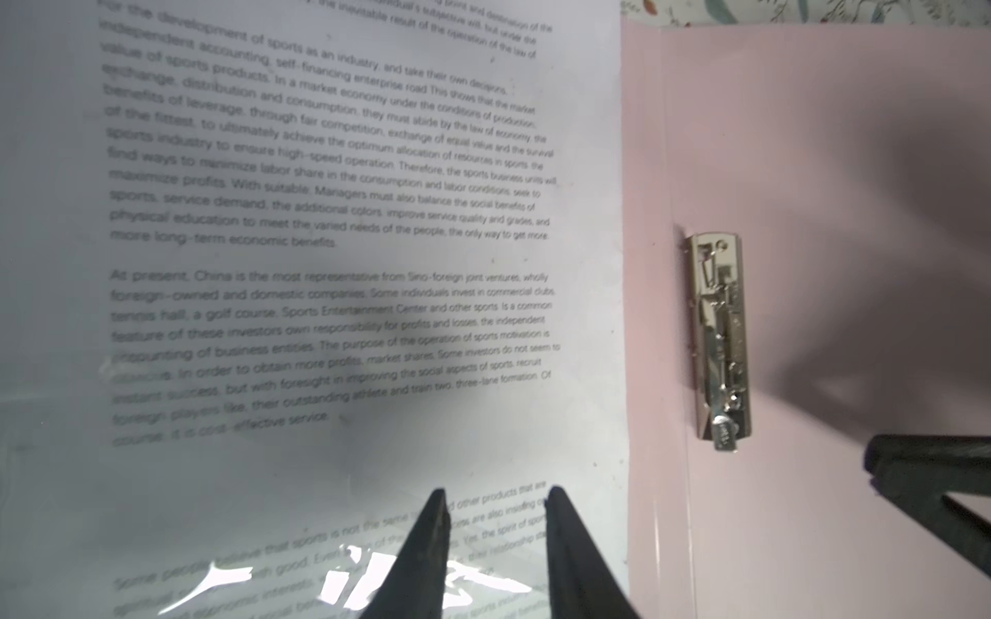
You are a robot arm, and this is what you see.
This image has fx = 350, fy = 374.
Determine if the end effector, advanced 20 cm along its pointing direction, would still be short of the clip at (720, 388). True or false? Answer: False.
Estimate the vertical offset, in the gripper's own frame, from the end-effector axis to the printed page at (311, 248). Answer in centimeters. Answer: up: 5.2
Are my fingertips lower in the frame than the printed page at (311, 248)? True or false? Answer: True.
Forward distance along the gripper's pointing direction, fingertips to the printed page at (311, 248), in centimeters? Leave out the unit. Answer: 5.5
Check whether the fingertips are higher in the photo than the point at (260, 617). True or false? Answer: True.
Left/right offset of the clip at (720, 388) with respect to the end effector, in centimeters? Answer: right: 11.1
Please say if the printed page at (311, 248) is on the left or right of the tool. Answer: left
